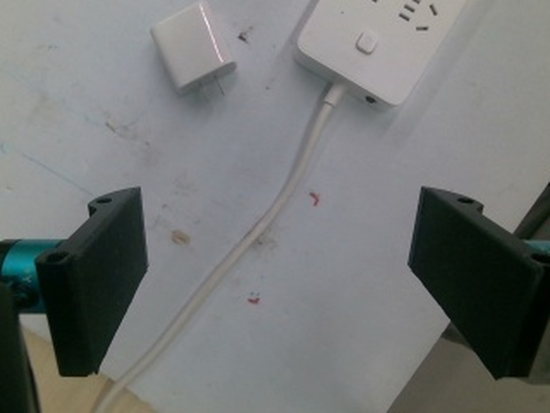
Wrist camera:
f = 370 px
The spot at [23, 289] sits 2.9 inches from the camera.
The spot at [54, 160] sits 11.4 inches from the camera.
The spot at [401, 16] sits 10.0 inches from the camera.
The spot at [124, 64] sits 11.2 inches from the camera.
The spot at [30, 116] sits 11.3 inches from the camera.
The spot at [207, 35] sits 10.0 inches from the camera.
